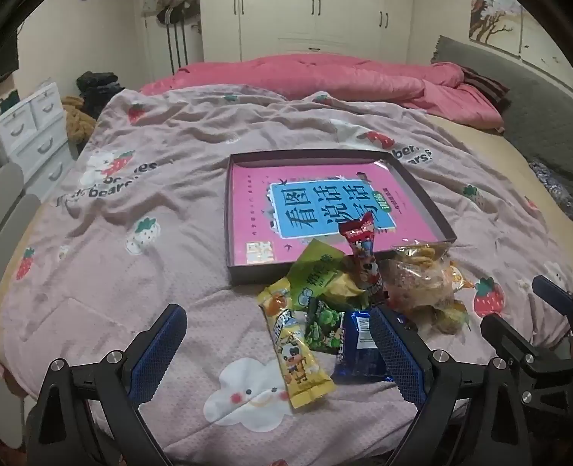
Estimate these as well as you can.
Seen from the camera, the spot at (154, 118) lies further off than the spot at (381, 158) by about 91 mm.
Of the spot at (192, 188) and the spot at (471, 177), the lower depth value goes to the spot at (192, 188).
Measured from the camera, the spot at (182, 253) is 261 mm away.
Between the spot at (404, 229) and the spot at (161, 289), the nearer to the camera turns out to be the spot at (161, 289).
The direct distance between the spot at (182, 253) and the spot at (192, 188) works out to 125 mm.
